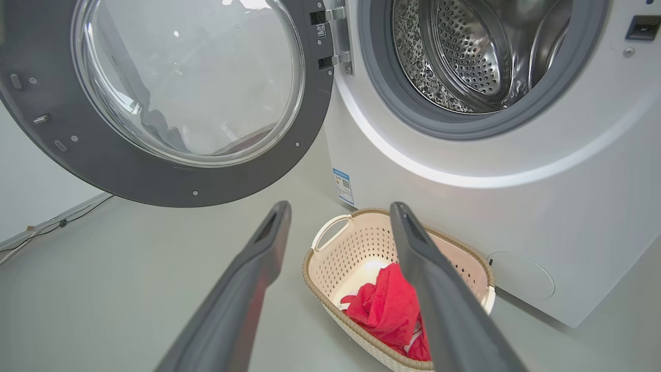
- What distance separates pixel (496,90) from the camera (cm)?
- 61.0 centimetres
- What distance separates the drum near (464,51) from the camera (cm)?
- 62.2 centimetres
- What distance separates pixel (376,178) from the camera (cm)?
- 55.8 centimetres
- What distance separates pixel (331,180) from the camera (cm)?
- 87.1 centimetres
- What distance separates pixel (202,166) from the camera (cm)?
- 39.4 centimetres
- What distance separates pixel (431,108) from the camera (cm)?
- 45.0 centimetres
